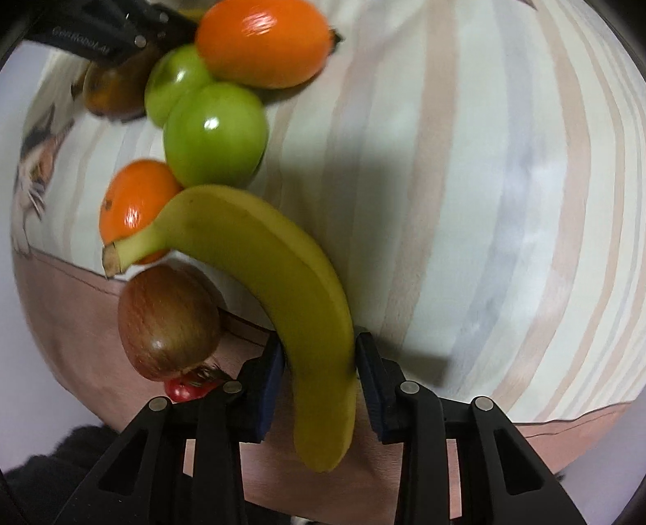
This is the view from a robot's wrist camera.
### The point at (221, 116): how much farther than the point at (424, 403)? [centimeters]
2.3 cm.

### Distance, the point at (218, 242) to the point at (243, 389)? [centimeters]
4.8 cm.

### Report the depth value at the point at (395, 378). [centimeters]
7.6 cm.

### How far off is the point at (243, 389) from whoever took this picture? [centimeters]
6.9 cm.

